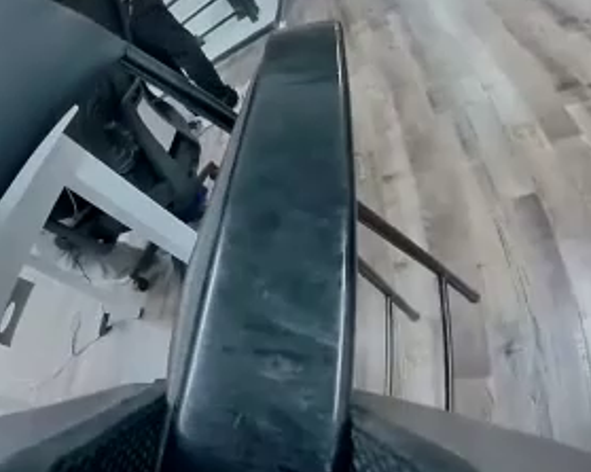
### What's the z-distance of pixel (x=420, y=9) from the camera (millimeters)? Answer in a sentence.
Pixel (x=420, y=9) lies at roughly 1345mm from the camera.

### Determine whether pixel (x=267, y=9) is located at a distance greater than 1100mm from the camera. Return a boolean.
True

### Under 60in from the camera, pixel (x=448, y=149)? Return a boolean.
True

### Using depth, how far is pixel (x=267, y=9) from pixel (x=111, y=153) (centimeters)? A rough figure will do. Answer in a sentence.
Between pixel (x=267, y=9) and pixel (x=111, y=153), the distance is 215cm.

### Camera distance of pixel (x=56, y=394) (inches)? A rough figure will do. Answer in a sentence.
The camera sees pixel (x=56, y=394) at a depth of 51in.

